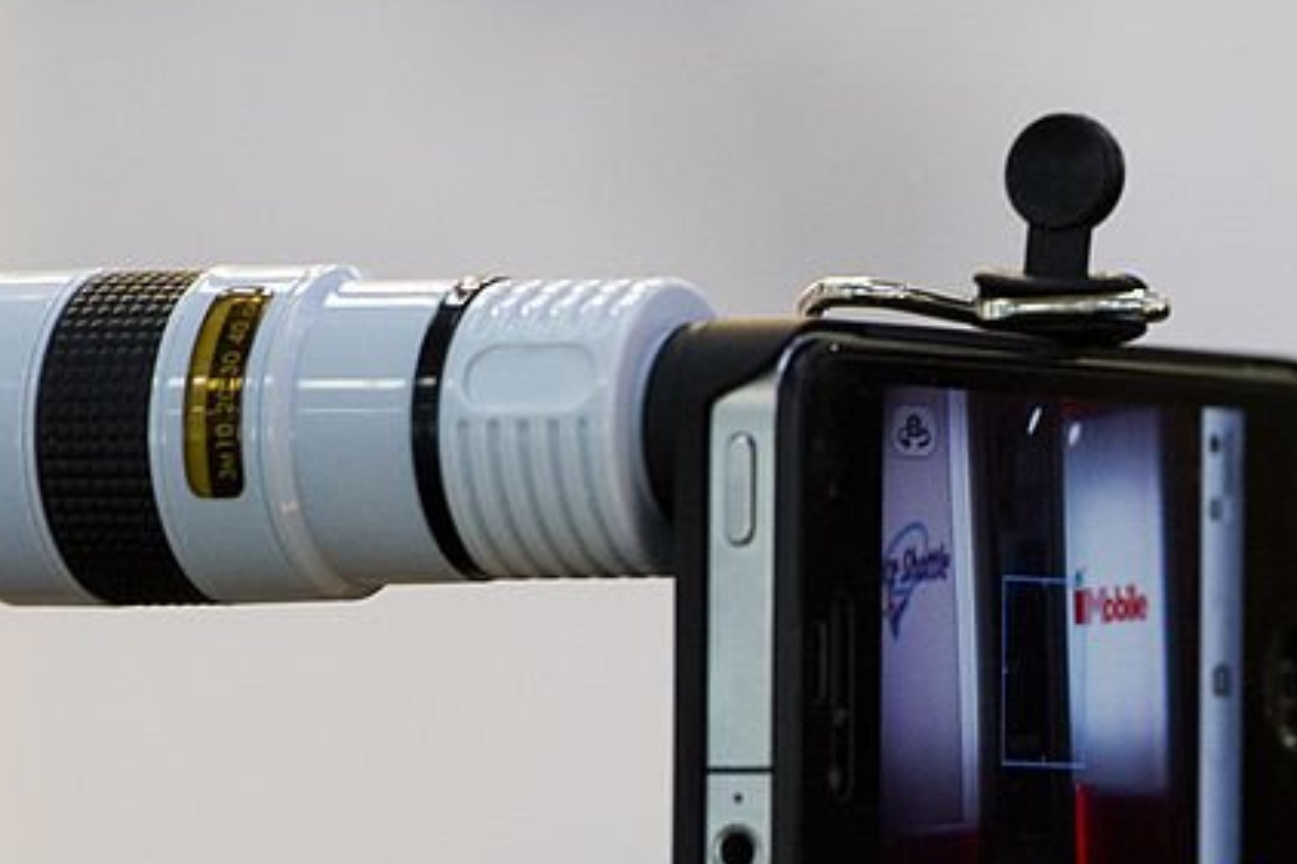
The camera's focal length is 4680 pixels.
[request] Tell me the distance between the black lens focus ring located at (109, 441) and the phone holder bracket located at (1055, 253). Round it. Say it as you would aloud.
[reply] eight centimetres
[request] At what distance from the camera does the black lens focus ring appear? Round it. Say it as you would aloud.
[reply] forty centimetres
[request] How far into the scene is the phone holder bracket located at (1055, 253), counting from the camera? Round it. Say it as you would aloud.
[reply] thirty-nine centimetres
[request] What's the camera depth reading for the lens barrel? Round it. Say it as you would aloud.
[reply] forty centimetres
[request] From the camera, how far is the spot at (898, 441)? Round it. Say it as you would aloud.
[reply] thirty-eight centimetres
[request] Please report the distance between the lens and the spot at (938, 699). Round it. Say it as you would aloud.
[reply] thirty-eight centimetres
